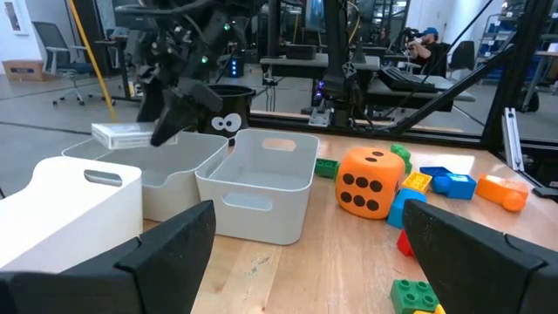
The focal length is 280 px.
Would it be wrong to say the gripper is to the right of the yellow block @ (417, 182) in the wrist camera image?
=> yes
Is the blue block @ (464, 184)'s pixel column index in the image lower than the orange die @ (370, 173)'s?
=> no
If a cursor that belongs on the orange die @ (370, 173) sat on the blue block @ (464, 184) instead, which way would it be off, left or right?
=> right
